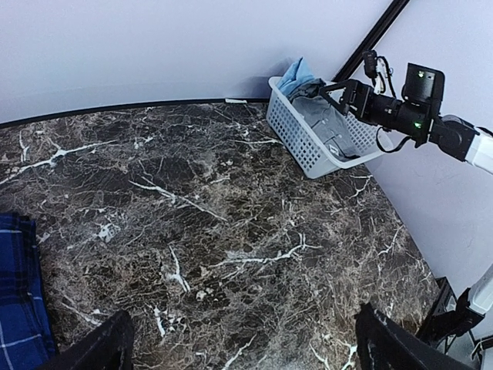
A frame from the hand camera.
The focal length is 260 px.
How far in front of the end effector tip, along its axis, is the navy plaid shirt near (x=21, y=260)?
approx. 3.7 inches
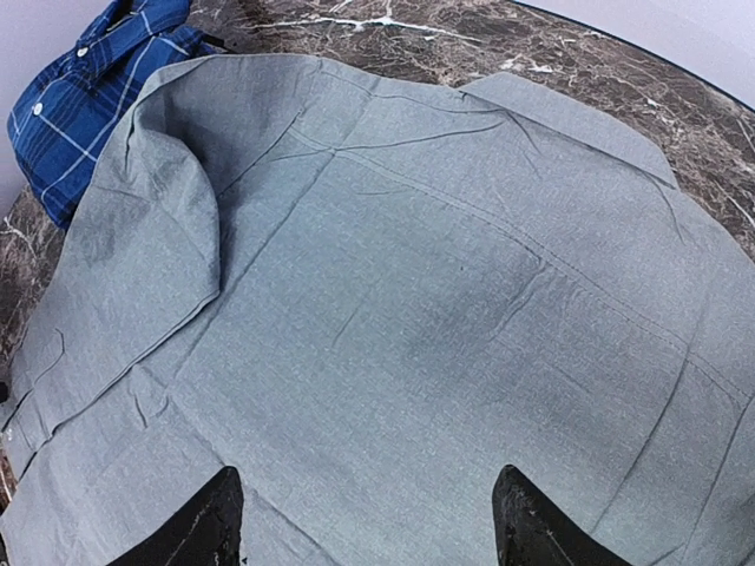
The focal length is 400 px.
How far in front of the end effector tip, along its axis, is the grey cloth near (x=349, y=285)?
approx. 6.2 inches
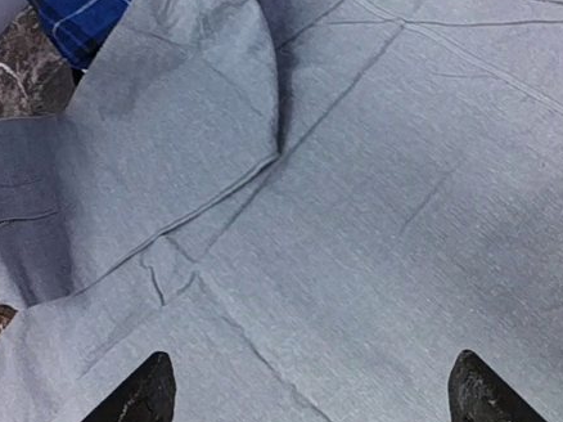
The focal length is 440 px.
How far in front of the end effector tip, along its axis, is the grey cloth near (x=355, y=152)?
approx. 6.7 inches
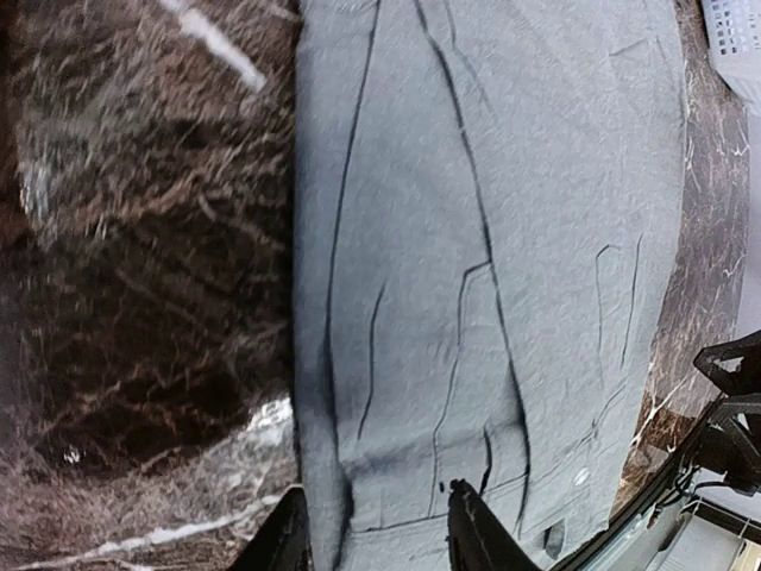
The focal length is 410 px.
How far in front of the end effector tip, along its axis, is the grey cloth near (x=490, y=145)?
approx. 3.1 inches
